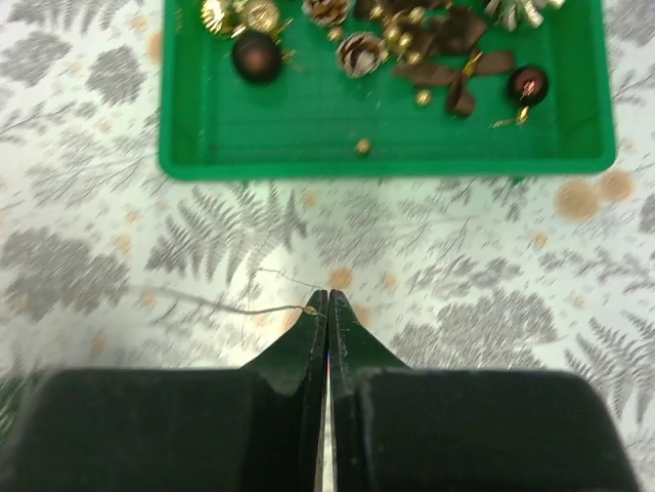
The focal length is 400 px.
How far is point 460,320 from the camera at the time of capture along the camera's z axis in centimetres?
36.8

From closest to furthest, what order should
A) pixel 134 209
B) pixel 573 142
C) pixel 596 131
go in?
pixel 596 131 < pixel 573 142 < pixel 134 209

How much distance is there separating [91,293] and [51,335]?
5.4 cm

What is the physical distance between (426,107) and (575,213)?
174mm

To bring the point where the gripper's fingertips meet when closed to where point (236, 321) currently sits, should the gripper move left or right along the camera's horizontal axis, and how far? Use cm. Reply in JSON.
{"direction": "left", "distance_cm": 8.6}

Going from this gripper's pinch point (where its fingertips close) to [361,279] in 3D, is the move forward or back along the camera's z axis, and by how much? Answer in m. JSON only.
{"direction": "forward", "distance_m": 0.225}

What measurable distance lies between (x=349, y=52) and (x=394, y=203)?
14.2 centimetres

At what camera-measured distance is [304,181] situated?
386 mm

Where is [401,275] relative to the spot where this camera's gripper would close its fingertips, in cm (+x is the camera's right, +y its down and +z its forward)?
(6.7, 0.4, 22.5)

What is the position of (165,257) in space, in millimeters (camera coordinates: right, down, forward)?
(-158, 7, 381)

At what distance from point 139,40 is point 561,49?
16.29 inches

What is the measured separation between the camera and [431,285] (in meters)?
0.37

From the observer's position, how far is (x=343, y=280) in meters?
0.37

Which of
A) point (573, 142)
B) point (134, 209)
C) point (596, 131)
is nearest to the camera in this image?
point (596, 131)

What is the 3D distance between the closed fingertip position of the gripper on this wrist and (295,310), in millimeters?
229

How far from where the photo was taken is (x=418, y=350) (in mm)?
366

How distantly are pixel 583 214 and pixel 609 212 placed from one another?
0.96 inches

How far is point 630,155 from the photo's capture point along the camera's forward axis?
0.38 metres

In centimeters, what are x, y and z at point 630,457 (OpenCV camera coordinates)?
(26.5, 18.3, 35.2)

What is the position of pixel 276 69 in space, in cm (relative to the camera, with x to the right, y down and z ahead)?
(-5.0, -16.7, 36.8)

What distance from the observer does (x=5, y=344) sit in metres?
0.38

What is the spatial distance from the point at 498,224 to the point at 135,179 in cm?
35.3

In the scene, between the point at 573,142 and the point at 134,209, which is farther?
the point at 134,209

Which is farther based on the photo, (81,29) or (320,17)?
(81,29)

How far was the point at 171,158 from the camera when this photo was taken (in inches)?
12.95

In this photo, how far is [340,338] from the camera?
0.10 metres

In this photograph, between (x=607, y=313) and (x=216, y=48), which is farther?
(x=216, y=48)
